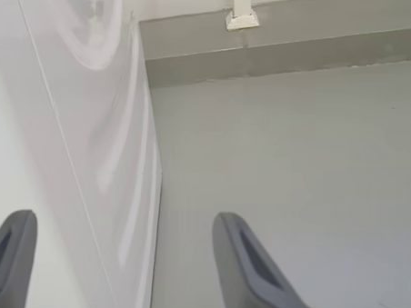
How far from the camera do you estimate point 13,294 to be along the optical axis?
76mm

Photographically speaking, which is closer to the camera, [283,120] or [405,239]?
[405,239]

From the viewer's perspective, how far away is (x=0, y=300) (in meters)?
0.070

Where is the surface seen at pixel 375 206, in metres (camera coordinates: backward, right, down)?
(-0.670, 0.225, 0.073)

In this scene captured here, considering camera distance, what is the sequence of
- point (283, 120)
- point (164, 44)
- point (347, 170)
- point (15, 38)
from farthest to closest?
point (164, 44) > point (283, 120) > point (347, 170) > point (15, 38)

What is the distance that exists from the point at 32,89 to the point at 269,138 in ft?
2.055

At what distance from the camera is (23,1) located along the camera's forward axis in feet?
0.687

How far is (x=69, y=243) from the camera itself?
263mm

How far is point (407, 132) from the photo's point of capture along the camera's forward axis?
0.800 m

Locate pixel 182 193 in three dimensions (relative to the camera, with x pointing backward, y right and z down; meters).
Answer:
(-0.720, -0.037, 0.063)

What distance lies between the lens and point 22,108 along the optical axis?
8.18 inches

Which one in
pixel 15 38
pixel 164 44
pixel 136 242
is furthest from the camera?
pixel 164 44

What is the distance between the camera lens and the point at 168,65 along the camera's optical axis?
0.948 meters

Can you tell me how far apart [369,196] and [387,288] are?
6.19 inches

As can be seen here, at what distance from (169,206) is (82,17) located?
0.417m

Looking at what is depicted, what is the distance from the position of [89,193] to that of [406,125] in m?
0.656

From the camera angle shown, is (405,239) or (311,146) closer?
(405,239)

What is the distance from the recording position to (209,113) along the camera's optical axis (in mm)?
892

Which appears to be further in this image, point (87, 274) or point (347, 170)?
point (347, 170)

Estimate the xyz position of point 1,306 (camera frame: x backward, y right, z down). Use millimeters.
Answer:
(-71, -34, 26)

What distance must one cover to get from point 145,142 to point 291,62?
0.495 metres

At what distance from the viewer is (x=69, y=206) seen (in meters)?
0.265

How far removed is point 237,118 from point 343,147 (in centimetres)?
19.1
